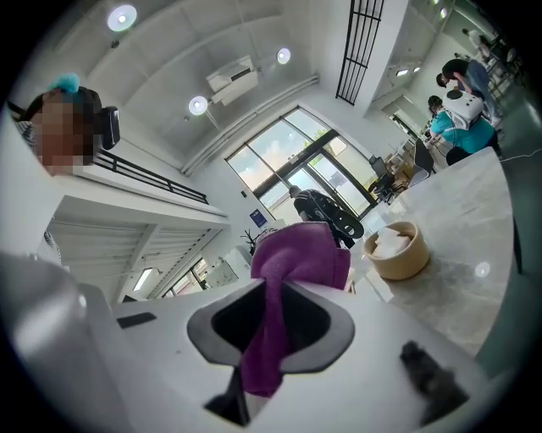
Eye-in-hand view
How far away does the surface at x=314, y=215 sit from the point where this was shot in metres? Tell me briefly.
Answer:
The range from the camera to the surface at x=314, y=215 is 1.67 meters.
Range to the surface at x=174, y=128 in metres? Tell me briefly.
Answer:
Measured from the camera, the surface at x=174, y=128 is 3.07 meters away.
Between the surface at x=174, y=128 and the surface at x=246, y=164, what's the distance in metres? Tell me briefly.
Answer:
The distance from the surface at x=174, y=128 to the surface at x=246, y=164 is 2.79 meters.
